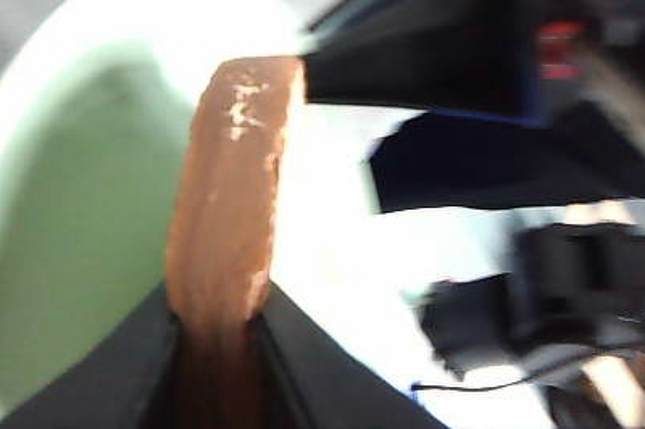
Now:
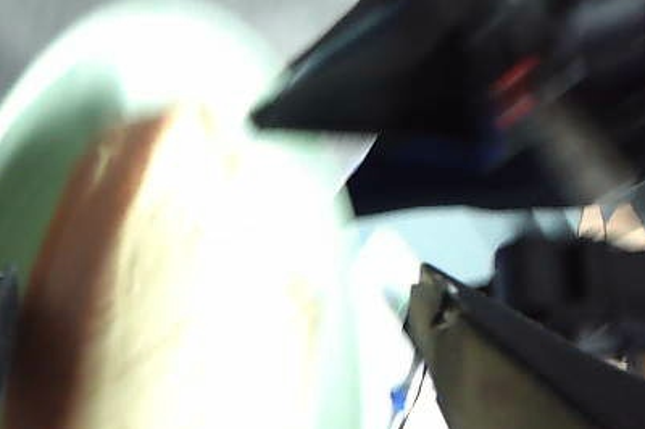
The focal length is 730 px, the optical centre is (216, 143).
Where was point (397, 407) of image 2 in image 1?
hidden
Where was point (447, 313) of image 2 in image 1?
on the gripper
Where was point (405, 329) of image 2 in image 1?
[423, 326]
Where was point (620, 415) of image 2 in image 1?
on the gripper
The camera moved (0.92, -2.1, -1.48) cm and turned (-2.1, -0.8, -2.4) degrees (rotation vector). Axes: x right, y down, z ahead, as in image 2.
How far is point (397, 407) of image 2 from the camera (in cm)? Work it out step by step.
Match in image 1: hidden, so can't triangulate
Depth ~ 50.3 cm
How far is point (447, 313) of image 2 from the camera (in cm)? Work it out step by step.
Match in image 1: it moves with the camera, so can't triangulate
Depth ~ 11.5 cm
